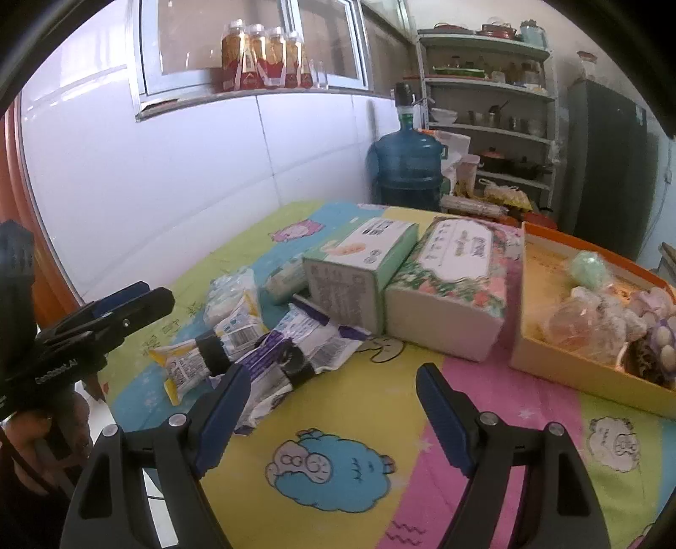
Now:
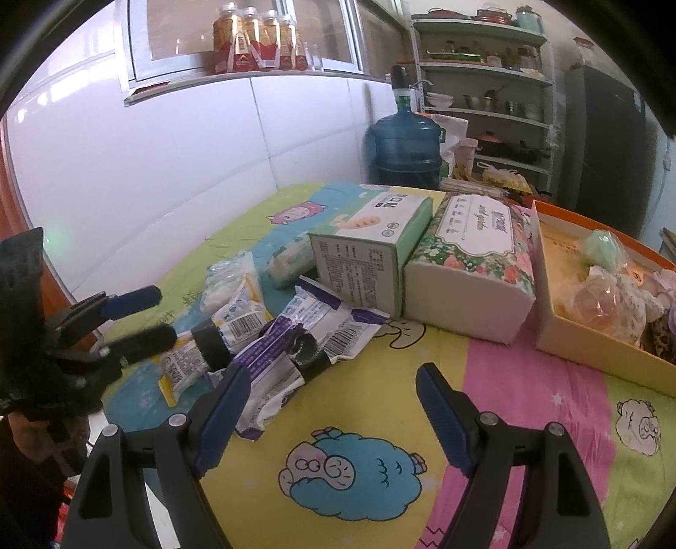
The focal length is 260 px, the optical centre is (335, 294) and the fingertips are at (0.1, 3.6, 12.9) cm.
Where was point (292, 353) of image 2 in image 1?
[282, 363]
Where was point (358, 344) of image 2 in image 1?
[342, 357]
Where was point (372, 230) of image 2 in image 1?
[357, 257]
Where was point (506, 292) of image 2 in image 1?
[475, 315]
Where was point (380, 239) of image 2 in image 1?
[362, 265]
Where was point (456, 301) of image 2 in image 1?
[430, 322]
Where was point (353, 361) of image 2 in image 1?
[336, 372]
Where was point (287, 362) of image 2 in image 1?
[278, 371]
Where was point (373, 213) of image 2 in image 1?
[360, 240]
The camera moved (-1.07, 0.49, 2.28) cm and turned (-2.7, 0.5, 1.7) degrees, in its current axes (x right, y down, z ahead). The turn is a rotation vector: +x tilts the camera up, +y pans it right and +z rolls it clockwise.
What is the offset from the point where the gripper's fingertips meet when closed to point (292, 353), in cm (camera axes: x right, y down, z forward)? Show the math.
Same point in image 1: (282, 363)
Lens distortion: too large to triangulate
Depth ~ 14.2 cm
Right of the camera = (x - centre x) * depth / focal length = (292 - 335) * 14.2 / 260 = -2.3 cm
Down from the camera = (y - centre y) * depth / focal length = (353 - 294) * 14.2 / 260 = 3.2 cm
From the fingertips = (right, down, depth) - fingertips = (-2.3, 3.2, 14.2) - (0.1, 3.6, 12.9) = (-2.4, -0.4, 1.3) cm
If I closed now, would that point be between the fingertips? maybe
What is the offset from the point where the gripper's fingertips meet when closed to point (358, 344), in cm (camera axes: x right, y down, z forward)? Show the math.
Same point in image 1: (342, 357)
Lens distortion: small
Without the rotation = (342, 357) rotated by (2.7, -0.5, -1.7) degrees = (341, 344)
Shift in x = 341 - 358 = -17 px
Pixels from centre = 341 - 335 = 6 px
Depth = (focal length * move right - pixels from centre * move ahead) / shift = (260 * (-1.07) - 6 * 2.28) / (-17) = (-278.2 - 13.68) / (-17) = -291.88 / (-17) = 17.2 cm
Right of the camera = (x - centre x) * depth / focal length = (358 - 335) * 17.2 / 260 = 1.5 cm
Down from the camera = (y - centre y) * depth / focal length = (344 - 294) * 17.2 / 260 = 3.3 cm
From the fingertips = (right, down, depth) - fingertips = (1.5, 3.3, 17.2) - (0.1, 3.6, 12.9) = (1.4, -0.3, 4.3) cm
If I closed now, would that point be between the fingertips? no
